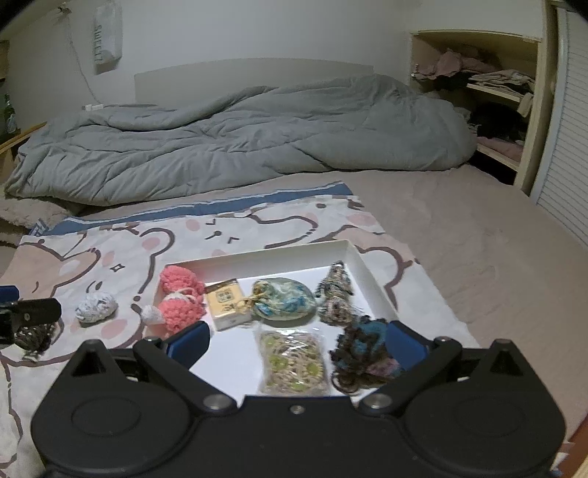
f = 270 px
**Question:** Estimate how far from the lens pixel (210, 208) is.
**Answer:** 65.1 centimeters.

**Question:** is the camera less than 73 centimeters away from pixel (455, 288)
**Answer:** Yep.

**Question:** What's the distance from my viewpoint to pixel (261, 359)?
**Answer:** 32.7 centimeters.

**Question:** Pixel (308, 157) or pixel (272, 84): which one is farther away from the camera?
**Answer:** Pixel (272, 84).

